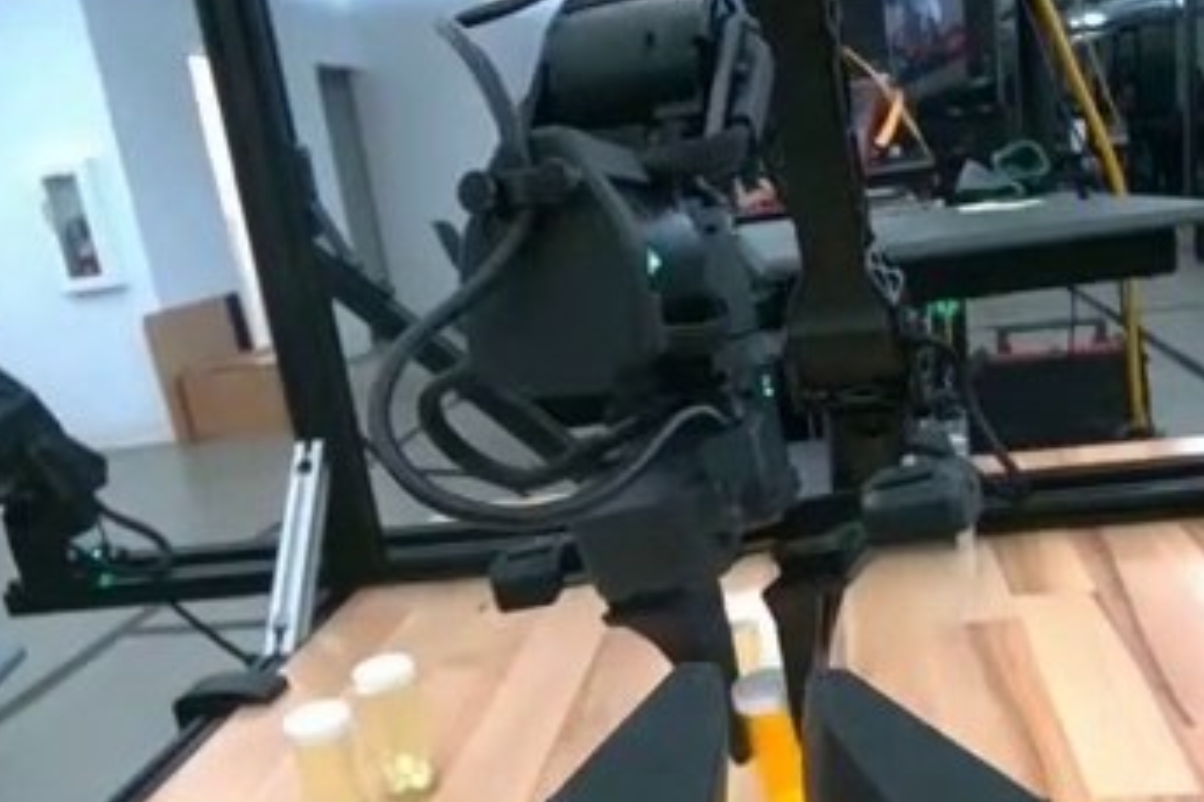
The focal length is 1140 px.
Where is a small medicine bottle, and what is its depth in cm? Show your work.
Location: (383, 681)
Opposite edges: (379, 656), (410, 796)
Size in the image = √((410 - 379)² + (796 - 656)²) = 143 px
Real size ≈ 6.6 cm
Distance from the camera = focal length × real size / size in the image = 1140 × 6.6 / 143 = 52.6 cm
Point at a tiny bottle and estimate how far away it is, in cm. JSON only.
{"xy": [757, 695], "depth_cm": 43.4}
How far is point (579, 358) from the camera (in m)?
0.33
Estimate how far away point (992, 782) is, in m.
0.08
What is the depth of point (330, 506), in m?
0.77
